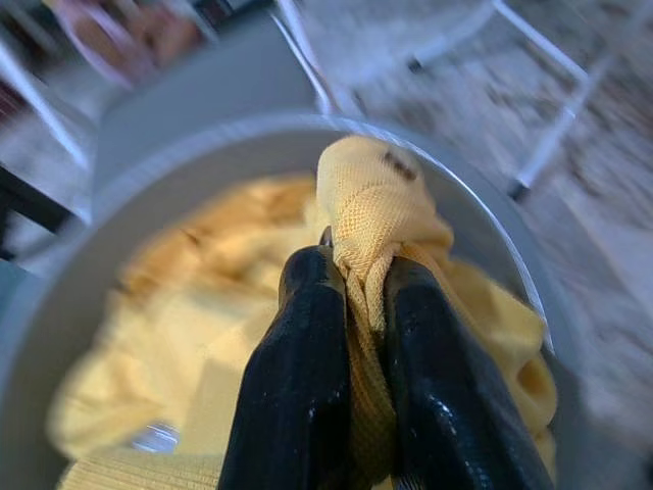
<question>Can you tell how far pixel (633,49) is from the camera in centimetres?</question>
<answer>96.8cm, roughly.</answer>
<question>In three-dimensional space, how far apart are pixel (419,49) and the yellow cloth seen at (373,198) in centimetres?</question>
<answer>It's about 123.0cm.</answer>
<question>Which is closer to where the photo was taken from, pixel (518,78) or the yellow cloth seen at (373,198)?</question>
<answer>The yellow cloth seen at (373,198) sits closer.</answer>
